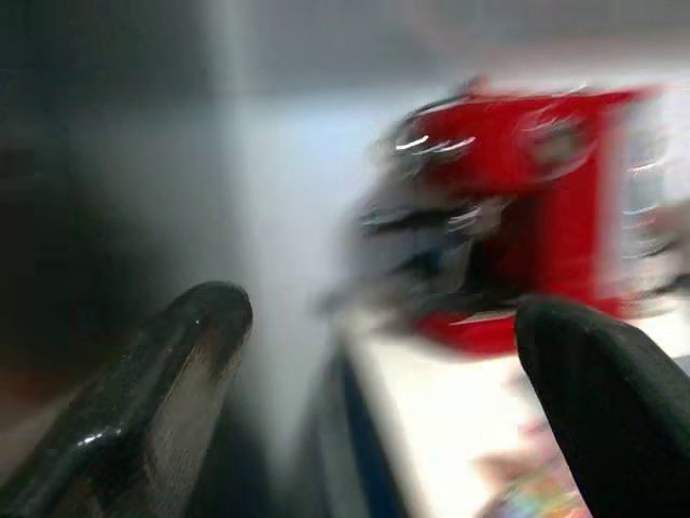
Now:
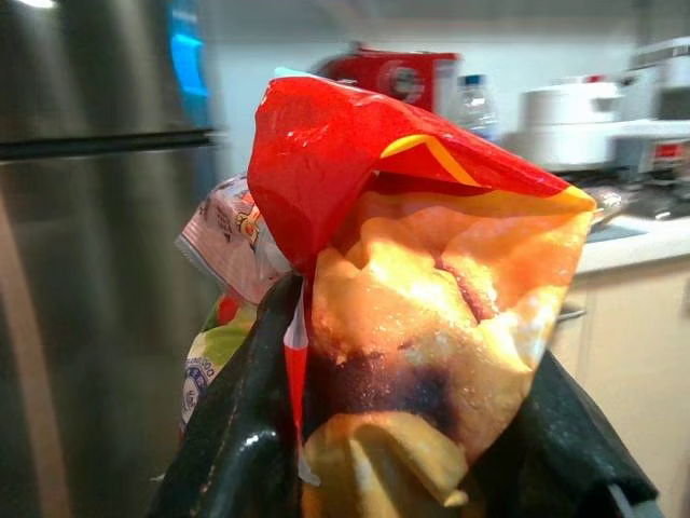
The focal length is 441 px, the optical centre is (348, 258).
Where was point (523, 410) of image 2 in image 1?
out of view
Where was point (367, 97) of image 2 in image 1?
moved
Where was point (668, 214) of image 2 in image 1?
out of view
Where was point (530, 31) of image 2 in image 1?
out of view
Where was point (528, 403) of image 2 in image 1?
out of view
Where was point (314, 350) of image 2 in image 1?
moved
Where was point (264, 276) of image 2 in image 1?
out of view
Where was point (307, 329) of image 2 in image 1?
out of view
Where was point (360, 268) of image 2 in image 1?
out of view
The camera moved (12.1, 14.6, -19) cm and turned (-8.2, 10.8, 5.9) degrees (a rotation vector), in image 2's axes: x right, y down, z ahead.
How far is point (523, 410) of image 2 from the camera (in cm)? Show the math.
In image 1: out of view, so can't triangulate
Estimated depth ≈ 5.7 cm
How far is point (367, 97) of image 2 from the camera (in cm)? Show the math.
In image 1: it moved, so can't triangulate
Estimated depth ≈ 7.1 cm
